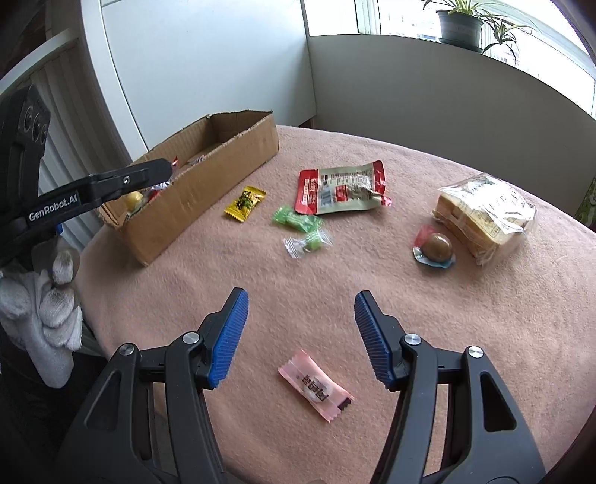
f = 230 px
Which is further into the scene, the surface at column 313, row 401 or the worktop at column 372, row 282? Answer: The worktop at column 372, row 282
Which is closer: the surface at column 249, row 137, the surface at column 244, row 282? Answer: The surface at column 244, row 282
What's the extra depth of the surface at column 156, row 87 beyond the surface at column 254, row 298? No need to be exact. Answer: 129 mm
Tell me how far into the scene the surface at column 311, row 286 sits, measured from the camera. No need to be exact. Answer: 175 mm
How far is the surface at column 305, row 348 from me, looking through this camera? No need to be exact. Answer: 142 mm
